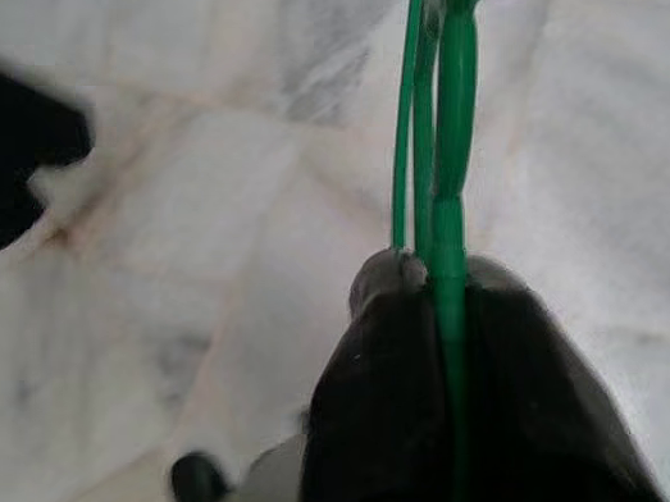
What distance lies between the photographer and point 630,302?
0.581m

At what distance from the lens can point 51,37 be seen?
0.845 metres

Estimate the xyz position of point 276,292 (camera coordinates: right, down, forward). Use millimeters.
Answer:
(-72, 51, 638)

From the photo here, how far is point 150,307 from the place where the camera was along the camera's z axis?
2.170 ft

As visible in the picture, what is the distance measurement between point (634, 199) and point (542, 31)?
0.235 metres

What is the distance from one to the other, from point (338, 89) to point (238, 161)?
157mm

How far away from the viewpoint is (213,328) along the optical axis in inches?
25.41

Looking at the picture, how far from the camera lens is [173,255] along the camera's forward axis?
0.666 m

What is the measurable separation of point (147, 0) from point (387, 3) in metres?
0.371

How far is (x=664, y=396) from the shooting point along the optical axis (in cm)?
56.2

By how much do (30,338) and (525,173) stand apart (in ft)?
2.158

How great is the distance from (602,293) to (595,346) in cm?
6.2

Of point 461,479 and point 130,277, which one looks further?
point 130,277

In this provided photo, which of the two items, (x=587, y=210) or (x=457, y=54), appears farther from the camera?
(x=587, y=210)

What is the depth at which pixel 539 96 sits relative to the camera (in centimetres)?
62.2

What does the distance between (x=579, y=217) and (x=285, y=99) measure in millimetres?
392

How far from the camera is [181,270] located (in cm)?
66.2

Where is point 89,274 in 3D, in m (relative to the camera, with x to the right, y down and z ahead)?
(-0.316, 0.031, 0.682)

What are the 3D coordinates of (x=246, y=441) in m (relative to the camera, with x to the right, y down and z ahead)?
(-0.106, 0.228, 0.621)

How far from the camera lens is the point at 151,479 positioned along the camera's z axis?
631 millimetres

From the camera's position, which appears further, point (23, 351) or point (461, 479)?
point (23, 351)
